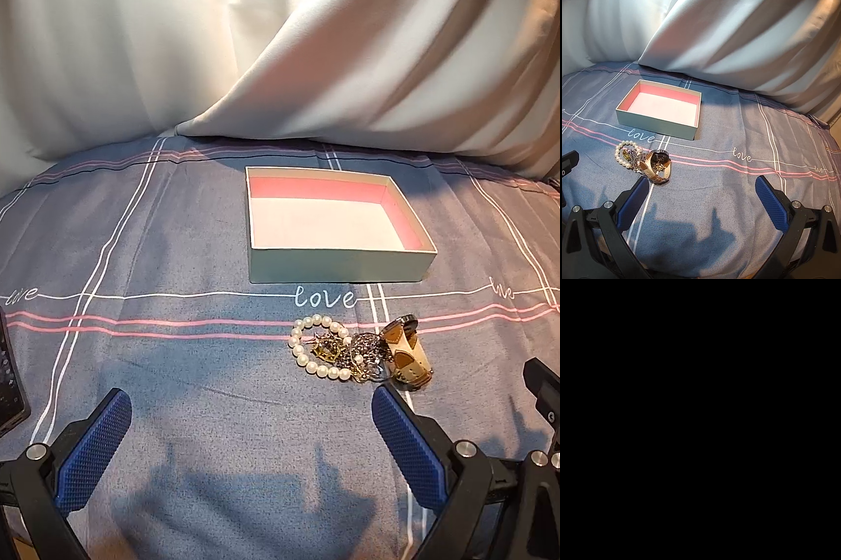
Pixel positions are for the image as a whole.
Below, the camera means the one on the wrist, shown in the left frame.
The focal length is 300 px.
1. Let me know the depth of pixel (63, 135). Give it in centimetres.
Pixel (63, 135) has a depth from the camera of 43.5 cm.
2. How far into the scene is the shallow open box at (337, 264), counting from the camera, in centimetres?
The shallow open box at (337, 264) is at a depth of 29.4 cm.
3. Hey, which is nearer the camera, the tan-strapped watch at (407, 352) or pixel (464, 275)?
Of the tan-strapped watch at (407, 352) and pixel (464, 275), the lower depth value goes to the tan-strapped watch at (407, 352).
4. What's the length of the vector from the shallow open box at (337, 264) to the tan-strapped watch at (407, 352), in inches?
distance from the shallow open box at (337, 264) to the tan-strapped watch at (407, 352) is roughly 4.4 in
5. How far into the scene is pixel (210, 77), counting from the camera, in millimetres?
In this image, the depth of pixel (210, 77) is roughly 414 mm.
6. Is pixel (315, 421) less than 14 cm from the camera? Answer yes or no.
no
